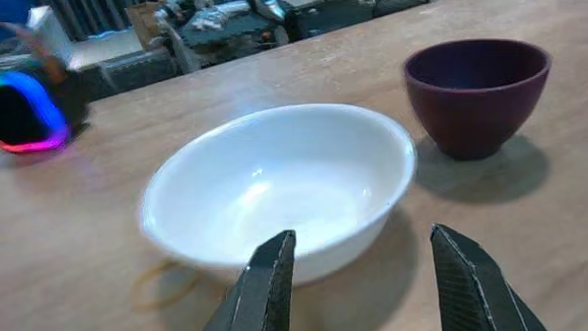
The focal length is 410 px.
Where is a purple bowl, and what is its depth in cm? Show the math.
Pixel: (476, 93)
Opposite edges: (410, 99), (538, 99)
Span in the image = 538 - 410 = 128 px
Real span ≈ 8.1 cm
Depth = focal length · real span / span in the image = 410 · 8.1 / 128 = 25.9 cm
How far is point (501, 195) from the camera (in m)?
0.256
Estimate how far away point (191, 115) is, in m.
0.446
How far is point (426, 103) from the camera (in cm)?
26.8
